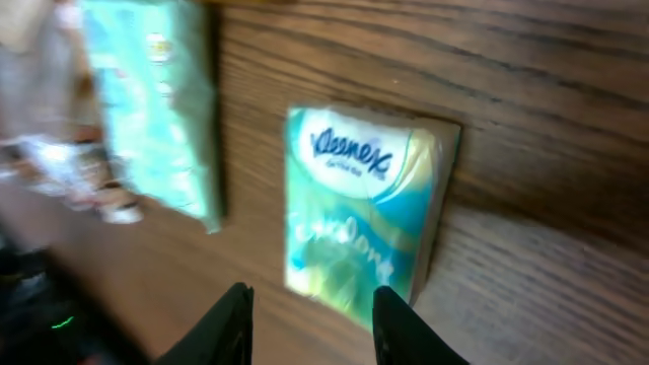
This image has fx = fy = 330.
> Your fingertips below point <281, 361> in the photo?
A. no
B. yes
A
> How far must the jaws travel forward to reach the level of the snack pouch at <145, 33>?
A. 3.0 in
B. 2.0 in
A
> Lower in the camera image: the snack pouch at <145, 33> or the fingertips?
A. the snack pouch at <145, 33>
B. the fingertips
B
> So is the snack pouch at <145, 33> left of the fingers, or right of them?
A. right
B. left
B
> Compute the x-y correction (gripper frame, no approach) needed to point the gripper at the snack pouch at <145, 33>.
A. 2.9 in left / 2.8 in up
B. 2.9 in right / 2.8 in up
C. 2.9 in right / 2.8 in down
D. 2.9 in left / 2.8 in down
A
